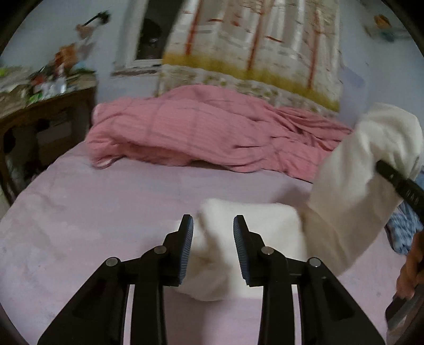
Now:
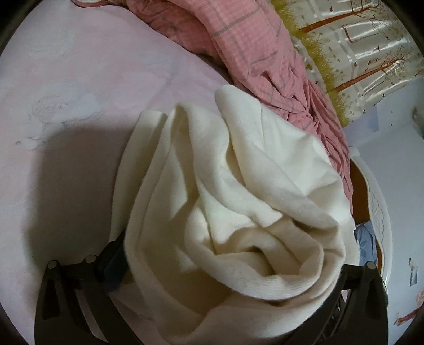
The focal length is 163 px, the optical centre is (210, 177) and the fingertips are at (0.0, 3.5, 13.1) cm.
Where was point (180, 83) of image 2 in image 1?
[186, 196]
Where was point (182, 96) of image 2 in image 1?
[190, 203]
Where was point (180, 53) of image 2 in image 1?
[178, 176]
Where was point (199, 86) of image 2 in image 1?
[198, 189]
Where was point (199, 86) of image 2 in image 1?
[199, 188]
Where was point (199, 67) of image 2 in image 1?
[193, 176]
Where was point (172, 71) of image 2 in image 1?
[178, 192]
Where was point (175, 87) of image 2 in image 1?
[184, 201]
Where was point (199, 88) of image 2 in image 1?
[198, 190]
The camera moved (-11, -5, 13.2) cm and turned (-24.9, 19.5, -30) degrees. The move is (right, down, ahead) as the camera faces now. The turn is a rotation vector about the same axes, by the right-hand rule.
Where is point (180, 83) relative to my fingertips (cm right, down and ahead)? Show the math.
Match in image 1: (186, 196)
Lens distortion: noticeable, but triangulation still works here
With the camera's turn undone = (186, 196) rotated by (24.9, -19.5, 30) degrees = (135, 89)
Disparity in x = 135 − 180 = -45 px
Pixels from centre = 135 − 210 = -75 px
Depth = (focal length × move right − pixels from centre × move ahead) ÷ disparity = (163 × (-11) − (-75) × 13.2) ÷ (-45) = (-1793 − (-990)) ÷ (-45) = -803 ÷ (-45) = 17.8 cm
Right of the camera ≈ -3.8 cm
Down from the camera ≈ -11.7 cm
Offset = (right, down, depth) − fingertips = (-3.8, -11.7, 17.8) − (0.0, 3.5, 13.1) = (-3.8, -15.2, 4.7) cm
Between the fingers? no
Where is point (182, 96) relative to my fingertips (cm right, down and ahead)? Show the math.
Match in image 1: (190, 203)
Lens distortion: noticeable, but triangulation still works here
With the camera's turn undone = (190, 203) rotated by (24.9, -19.5, 30) degrees = (136, 100)
Disparity in x = 136 − 182 = -46 px
Pixels from centre = 136 − 210 = -74 px
Depth = (focal length × move right − pixels from centre × move ahead) ÷ disparity = (163 × (-11) − (-74) × 13.2) ÷ (-46) = (-1793 − (-976.8)) ÷ (-46) = -816.2 ÷ (-46) = 17.7 cm
Right of the camera ≈ -3.4 cm
Down from the camera ≈ -9.6 cm
Offset = (right, down, depth) − fingertips = (-3.4, -9.6, 17.7) − (0.0, 3.5, 13.1) = (-3.4, -13.1, 4.6) cm
Between the fingers? no
